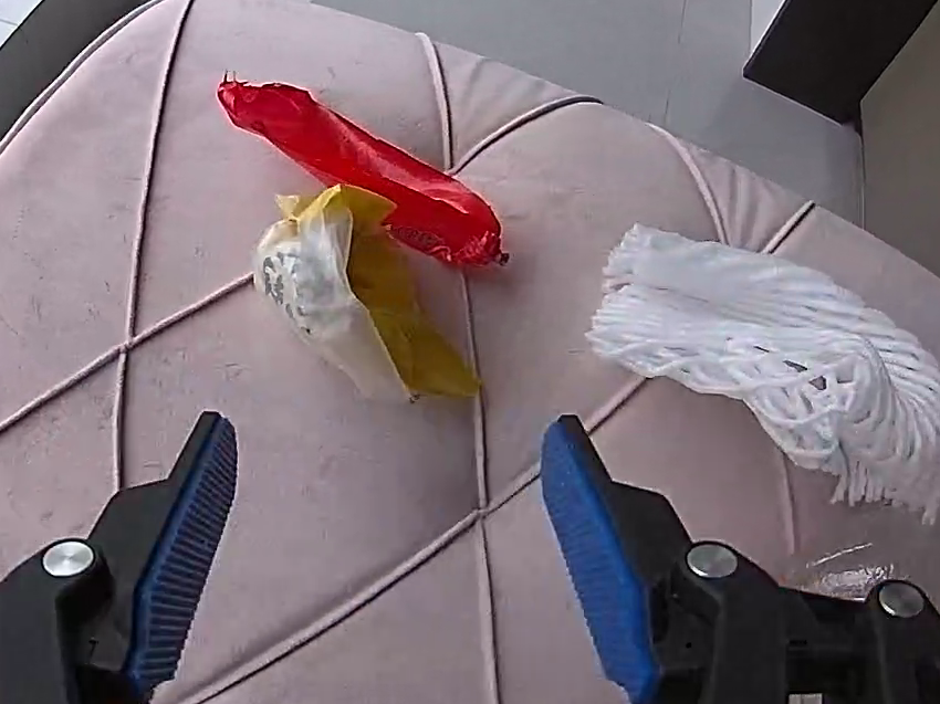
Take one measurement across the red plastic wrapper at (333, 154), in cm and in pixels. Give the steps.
Actual span: about 14.1 cm
Edges: (219, 87), (504, 256)
Apparent span = sqrt((504 - 219)^2 + (256 - 87)^2) = 331 px
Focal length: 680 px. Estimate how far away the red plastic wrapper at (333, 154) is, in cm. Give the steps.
Depth = focal length * actual span / apparent span = 680 * 14.1 / 331 = 29.0 cm
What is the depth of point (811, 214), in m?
0.300
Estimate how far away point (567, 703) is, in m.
0.198
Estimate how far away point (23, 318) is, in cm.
25.4
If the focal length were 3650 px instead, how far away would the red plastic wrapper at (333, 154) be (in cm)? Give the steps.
Depth = focal length * actual span / apparent span = 3650 * 14.1 / 331 = 155.5 cm
